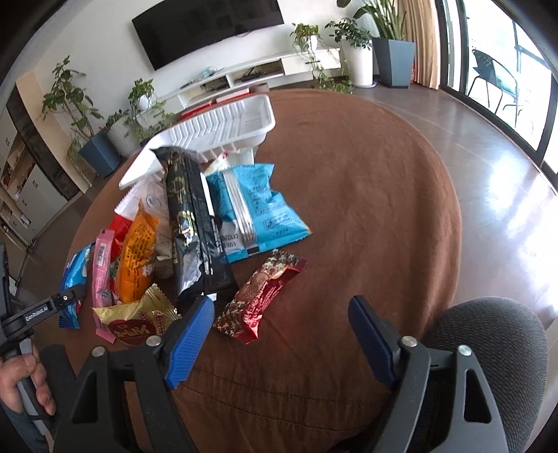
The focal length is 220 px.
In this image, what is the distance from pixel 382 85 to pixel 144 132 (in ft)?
8.135

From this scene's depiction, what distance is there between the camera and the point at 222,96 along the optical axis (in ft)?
5.495

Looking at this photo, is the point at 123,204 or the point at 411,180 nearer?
the point at 123,204

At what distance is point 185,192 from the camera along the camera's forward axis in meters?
0.137

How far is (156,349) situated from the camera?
62mm

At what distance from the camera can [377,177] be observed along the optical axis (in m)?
0.193

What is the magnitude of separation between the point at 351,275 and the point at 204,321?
10.1 centimetres

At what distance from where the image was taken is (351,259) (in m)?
0.151

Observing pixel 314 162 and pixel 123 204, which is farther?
pixel 314 162

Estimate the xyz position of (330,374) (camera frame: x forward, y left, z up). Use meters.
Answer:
(0.109, -0.031, -0.080)

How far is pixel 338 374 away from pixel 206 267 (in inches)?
4.20

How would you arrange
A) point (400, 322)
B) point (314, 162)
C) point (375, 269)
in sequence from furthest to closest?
1. point (314, 162)
2. point (375, 269)
3. point (400, 322)

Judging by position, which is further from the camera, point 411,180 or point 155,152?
point 411,180

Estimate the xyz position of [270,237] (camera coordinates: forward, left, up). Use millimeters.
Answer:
(163, 8, 4)

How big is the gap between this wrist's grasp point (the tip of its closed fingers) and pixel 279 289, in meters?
0.018

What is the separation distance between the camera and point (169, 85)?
1544 mm

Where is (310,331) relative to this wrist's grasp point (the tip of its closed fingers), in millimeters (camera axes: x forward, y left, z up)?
(-1, -19, -21)

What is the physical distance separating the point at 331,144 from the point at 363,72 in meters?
1.977

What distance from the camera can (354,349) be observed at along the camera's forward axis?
0.114 meters

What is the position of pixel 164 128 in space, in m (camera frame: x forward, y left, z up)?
(1.684, 1.153, 1.137)

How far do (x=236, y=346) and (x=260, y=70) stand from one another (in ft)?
7.436

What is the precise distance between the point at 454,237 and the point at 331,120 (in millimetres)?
248

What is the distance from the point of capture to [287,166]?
0.234 m

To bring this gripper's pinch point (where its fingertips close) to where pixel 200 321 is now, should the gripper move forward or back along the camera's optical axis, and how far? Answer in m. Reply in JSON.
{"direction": "back", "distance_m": 0.042}

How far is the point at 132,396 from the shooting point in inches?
4.58

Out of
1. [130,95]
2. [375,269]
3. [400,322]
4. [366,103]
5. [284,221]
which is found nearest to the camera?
[400,322]

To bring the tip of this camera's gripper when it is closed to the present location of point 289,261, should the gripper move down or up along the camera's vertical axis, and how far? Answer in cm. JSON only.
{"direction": "up", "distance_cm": 2.3}
